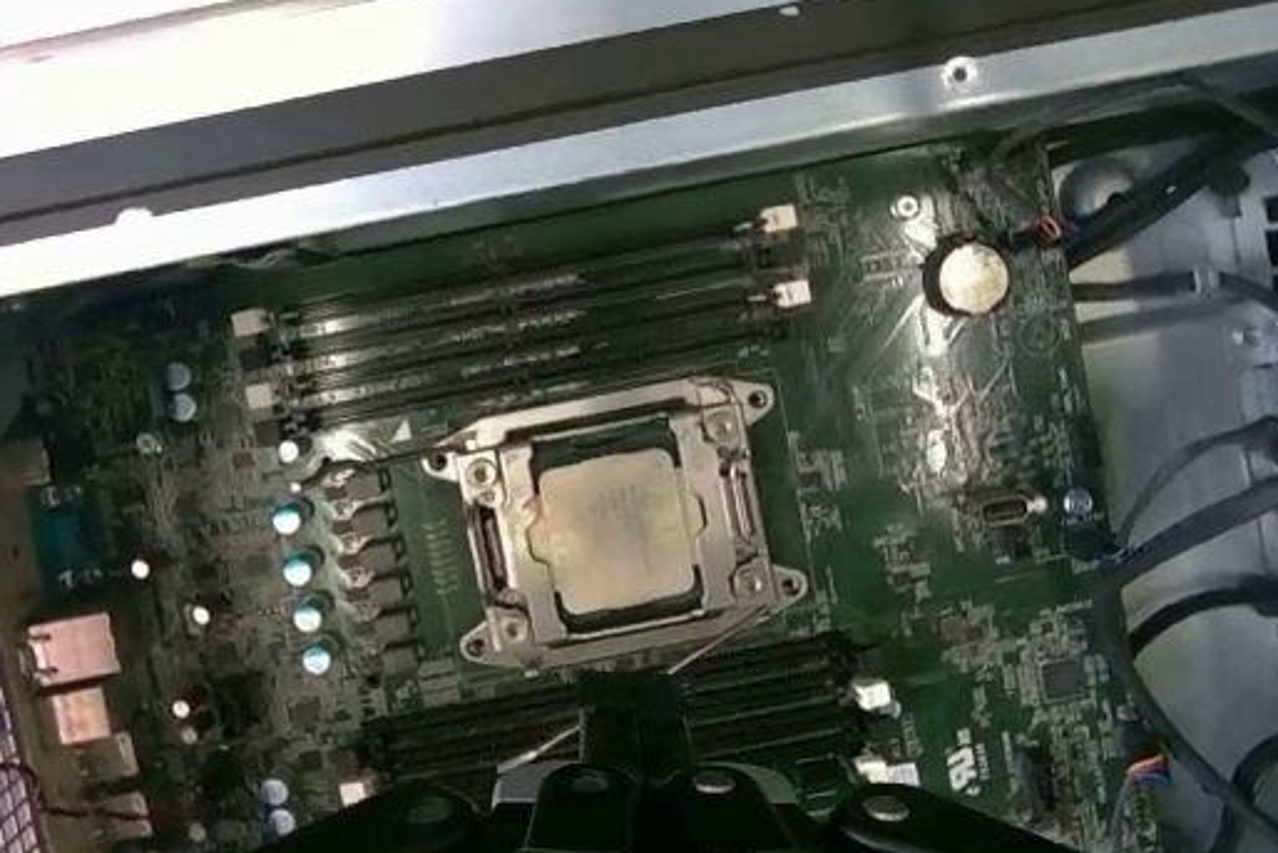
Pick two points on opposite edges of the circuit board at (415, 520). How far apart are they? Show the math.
Physical span ~ 31.3 cm
Opposite edges: (37, 533), (1100, 498)
Apparent span = sqrt((1100 - 37)**2 + (533 - 498)**2) = 1064 px
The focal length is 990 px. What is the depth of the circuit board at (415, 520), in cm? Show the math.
Distance = focal length * physical span / apparent span = 990 * 31.3 / 1064 = 29.1 cm
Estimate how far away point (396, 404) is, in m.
0.290
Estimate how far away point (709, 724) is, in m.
0.292
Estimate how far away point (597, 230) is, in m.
0.288
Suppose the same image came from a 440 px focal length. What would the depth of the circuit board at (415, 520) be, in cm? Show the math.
Distance = focal length * physical span / apparent span = 440 * 31.3 / 1064 = 12.9 cm
